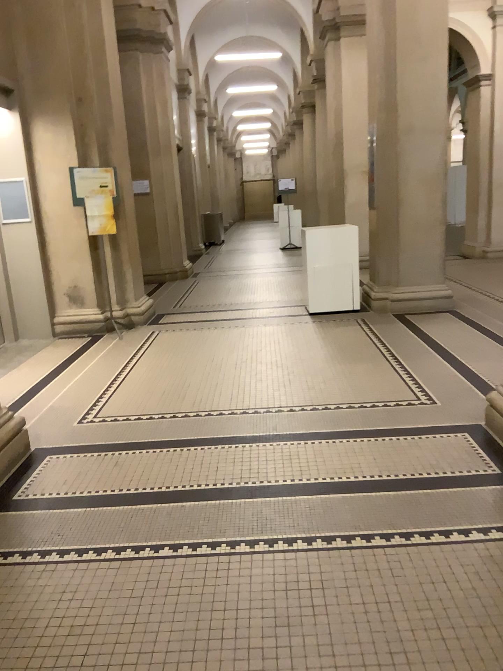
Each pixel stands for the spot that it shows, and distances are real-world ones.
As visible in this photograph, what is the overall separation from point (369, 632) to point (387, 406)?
201 centimetres

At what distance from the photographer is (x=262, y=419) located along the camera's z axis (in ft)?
11.9

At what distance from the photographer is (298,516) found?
2467 millimetres

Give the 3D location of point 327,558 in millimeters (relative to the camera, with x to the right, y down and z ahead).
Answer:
(292, 876, 2189)

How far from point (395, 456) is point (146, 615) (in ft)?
5.19

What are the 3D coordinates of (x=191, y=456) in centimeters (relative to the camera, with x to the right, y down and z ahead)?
(-34, 69, 315)

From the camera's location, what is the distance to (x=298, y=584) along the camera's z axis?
206cm

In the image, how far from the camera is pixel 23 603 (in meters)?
2.07

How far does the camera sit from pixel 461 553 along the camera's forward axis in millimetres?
2158

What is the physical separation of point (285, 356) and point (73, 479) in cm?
238

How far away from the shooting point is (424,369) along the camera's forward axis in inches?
171

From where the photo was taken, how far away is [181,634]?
6.10ft

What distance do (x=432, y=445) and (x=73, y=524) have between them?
1894 millimetres

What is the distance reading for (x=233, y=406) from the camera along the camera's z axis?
388 cm

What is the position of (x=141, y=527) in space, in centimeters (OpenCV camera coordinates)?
(-49, 85, 247)

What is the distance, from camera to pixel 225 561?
2.20 meters

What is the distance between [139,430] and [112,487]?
29.9 inches
